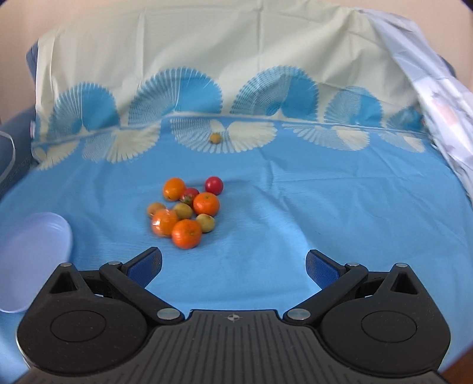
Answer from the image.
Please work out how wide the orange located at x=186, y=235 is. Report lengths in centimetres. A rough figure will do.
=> It measures about 4 centimetres.
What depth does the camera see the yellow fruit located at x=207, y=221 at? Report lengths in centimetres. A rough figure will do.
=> Estimated at 29 centimetres.
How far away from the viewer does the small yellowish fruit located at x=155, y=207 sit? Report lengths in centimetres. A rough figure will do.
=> 31 centimetres or so.
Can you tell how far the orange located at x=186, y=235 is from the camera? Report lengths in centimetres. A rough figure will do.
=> The orange located at x=186, y=235 sits about 26 centimetres away.
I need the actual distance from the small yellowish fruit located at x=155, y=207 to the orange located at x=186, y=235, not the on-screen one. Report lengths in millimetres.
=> That's roughly 81 millimetres.
